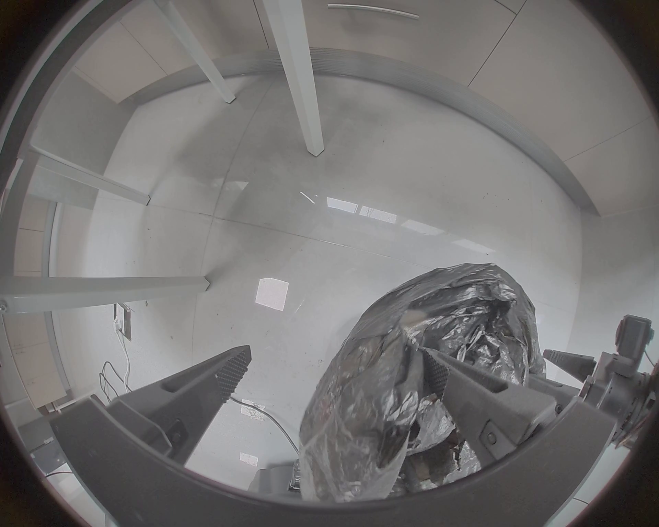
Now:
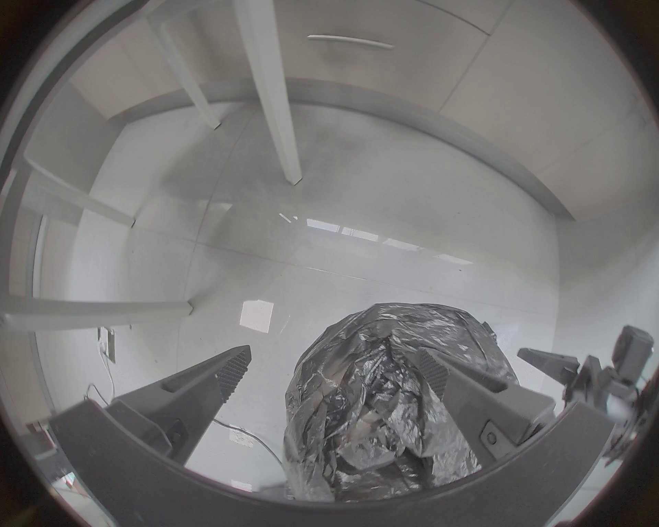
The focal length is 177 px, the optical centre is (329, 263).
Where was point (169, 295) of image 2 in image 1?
[186, 271]
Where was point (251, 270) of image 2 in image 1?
[270, 244]
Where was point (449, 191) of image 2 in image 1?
[476, 171]
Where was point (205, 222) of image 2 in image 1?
[222, 197]
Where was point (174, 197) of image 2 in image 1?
[190, 173]
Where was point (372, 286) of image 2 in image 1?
[395, 265]
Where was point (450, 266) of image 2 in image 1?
[475, 249]
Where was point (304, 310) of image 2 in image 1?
[323, 287]
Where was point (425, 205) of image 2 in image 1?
[452, 183]
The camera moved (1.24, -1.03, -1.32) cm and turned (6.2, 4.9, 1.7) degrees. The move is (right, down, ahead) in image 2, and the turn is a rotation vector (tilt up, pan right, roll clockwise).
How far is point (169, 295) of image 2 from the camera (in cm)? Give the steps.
Same point in image 1: (186, 271)
Lens distortion: too large to triangulate
Depth by eye ≈ 32.0 cm
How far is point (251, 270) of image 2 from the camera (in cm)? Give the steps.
Same point in image 1: (270, 244)
Lens distortion: small
Without the rotation = (270, 244) rotated by (-6.2, -4.9, -1.7) degrees = (253, 265)
Parallax in y = 265 - 270 = -5 px, too small to triangulate
Depth by eye ≈ 34.0 cm
